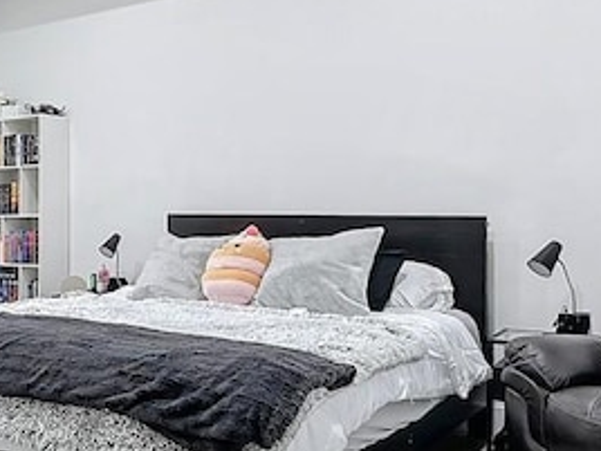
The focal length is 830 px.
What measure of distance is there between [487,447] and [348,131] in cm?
177

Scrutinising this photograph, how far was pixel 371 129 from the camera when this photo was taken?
4642 millimetres

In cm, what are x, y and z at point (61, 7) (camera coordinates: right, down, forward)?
(-174, -159, 580)

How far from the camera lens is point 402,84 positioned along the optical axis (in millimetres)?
4559

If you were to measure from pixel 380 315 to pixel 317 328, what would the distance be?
1.88 ft

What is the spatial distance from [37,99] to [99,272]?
154 centimetres

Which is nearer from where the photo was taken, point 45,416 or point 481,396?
point 45,416

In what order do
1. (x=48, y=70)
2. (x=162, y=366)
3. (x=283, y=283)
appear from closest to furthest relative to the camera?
1. (x=162, y=366)
2. (x=283, y=283)
3. (x=48, y=70)

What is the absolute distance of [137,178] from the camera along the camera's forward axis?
18.0ft

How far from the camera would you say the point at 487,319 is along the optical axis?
431cm

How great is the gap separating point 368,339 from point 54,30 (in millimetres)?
3903

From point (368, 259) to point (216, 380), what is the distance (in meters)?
1.81

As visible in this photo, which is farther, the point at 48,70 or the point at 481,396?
the point at 48,70

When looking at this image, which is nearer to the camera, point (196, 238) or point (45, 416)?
point (45, 416)

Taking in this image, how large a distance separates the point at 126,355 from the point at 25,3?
4277 mm

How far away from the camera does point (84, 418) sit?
2.60 meters

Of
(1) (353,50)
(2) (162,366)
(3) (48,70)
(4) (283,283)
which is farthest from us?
(3) (48,70)

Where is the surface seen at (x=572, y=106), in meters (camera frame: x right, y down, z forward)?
(1.24, -0.56, 4.16)

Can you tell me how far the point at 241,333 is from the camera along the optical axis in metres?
3.17

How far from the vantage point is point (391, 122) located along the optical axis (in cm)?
459

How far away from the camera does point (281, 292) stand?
3.95 m

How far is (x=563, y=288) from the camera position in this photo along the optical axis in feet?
13.7

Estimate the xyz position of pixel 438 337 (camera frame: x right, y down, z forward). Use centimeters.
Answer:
(54, 45, 352)
